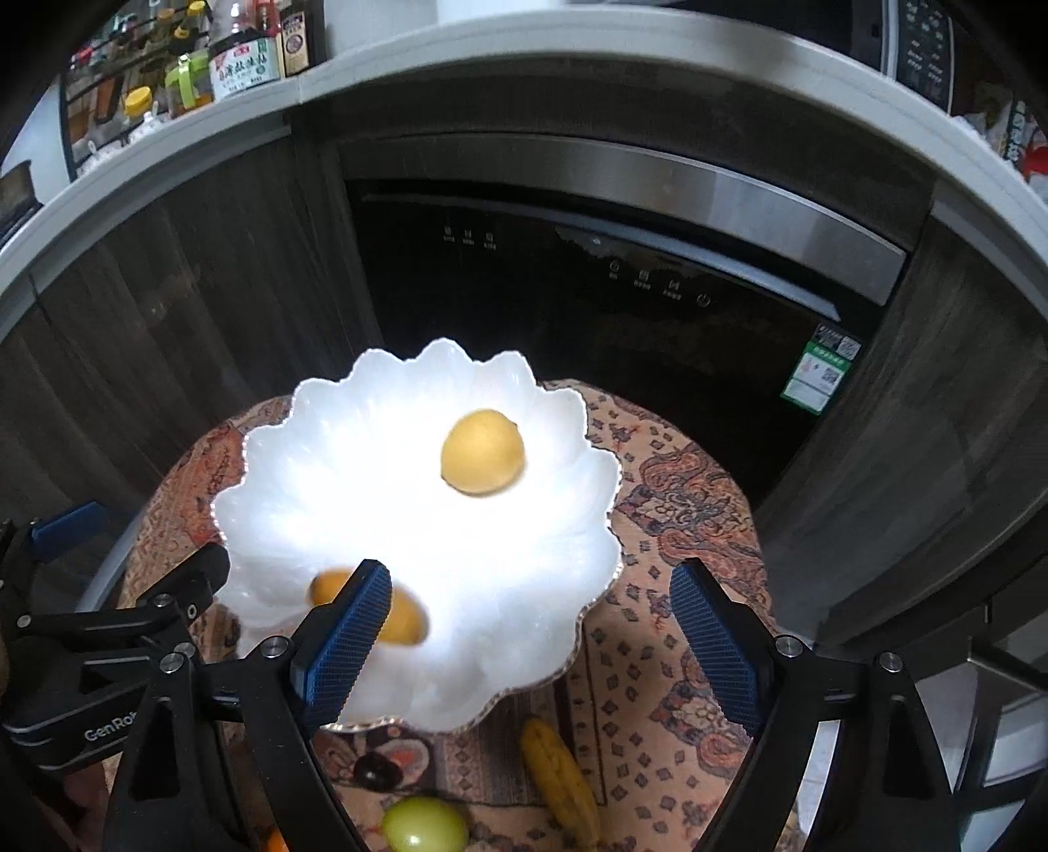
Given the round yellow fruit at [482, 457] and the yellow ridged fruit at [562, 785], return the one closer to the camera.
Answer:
yellow ridged fruit
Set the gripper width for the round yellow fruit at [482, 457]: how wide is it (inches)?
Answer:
2.3
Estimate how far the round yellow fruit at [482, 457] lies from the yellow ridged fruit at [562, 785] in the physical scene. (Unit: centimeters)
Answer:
21.2
